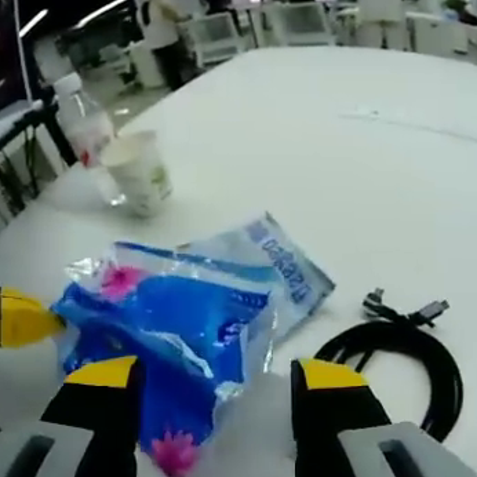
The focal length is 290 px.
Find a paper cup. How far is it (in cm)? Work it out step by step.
Location: (130, 157)
Edge pixels: (116, 182), (164, 166)
Span in the image = sqrt((164 - 116)^2 + (182 - 166)^2) = 51 px
Physical span: about 5.4 cm
Distance from the camera = focal length * physical span / span in the image = 290 * 5.4 / 51 = 30.7 cm
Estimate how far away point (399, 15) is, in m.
1.571
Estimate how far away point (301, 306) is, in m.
0.190
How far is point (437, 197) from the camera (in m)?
0.234
